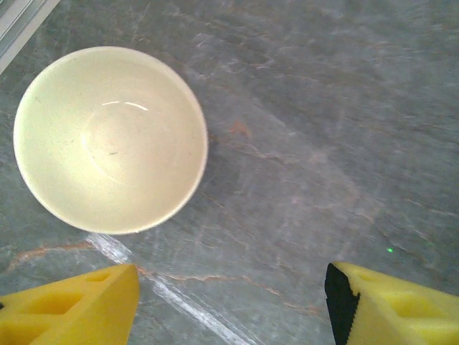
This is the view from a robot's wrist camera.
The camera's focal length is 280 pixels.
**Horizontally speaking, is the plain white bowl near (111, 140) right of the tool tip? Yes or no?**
no

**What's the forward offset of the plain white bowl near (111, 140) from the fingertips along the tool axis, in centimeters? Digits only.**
13.8

